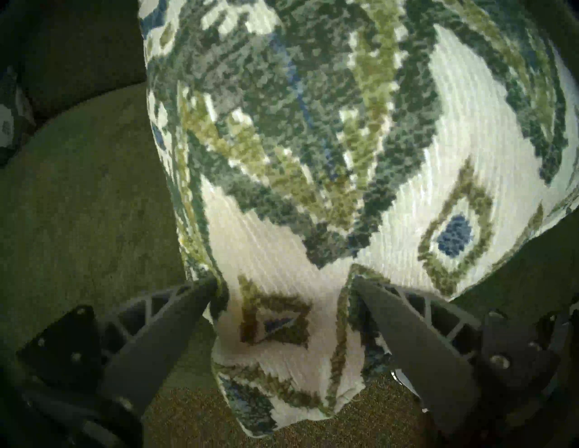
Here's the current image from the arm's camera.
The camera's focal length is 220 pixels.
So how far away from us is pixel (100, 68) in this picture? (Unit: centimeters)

38.1

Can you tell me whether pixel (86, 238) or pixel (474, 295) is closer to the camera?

pixel (474, 295)

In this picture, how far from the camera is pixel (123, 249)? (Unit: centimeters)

18.9

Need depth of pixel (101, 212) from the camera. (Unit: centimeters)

21.2

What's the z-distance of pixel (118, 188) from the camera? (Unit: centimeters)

22.5

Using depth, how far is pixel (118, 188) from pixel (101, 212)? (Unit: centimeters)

3.2

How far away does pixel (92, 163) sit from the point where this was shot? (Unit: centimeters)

25.7

